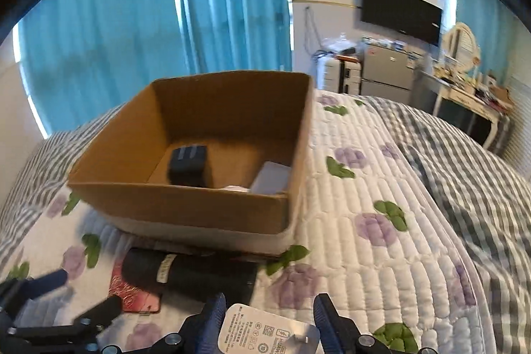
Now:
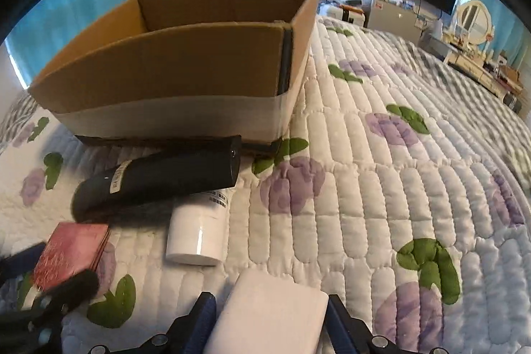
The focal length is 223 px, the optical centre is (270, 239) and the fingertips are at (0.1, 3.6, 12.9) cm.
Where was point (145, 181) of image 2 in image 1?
[185, 280]
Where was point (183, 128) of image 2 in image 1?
[210, 242]
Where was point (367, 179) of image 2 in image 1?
[352, 280]
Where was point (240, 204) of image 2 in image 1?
[257, 300]
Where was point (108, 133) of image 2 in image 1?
[145, 233]
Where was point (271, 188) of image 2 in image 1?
[280, 288]
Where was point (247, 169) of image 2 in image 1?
[262, 271]
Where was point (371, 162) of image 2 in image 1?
[356, 265]
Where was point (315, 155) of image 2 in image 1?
[313, 262]
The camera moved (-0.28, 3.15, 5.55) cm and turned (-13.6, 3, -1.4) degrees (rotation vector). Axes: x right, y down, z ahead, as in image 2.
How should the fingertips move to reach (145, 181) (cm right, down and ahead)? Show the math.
Match in image 1: (185, 280)
Lens distortion: too large to triangulate
Estimated depth ≈ 11.5 cm
Right of the camera ≈ -7.4 cm
Down from the camera ≈ -3.5 cm
Offset = (right, down, depth) − fingertips = (-7.4, -3.5, 11.5) − (0.1, 3.6, 12.9) = (-7.5, -7.1, -1.4) cm
Between the fingers? no
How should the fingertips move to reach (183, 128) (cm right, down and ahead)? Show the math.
Match in image 1: (210, 242)
Lens distortion: too large to triangulate
Estimated depth ≈ 12.9 cm
Right of the camera ≈ -5.9 cm
Down from the camera ≈ -7.5 cm
Offset = (right, down, depth) − fingertips = (-5.9, -7.5, 12.9) − (0.1, 3.6, 12.9) = (-6.0, -11.1, 0.0) cm
Between the fingers? no
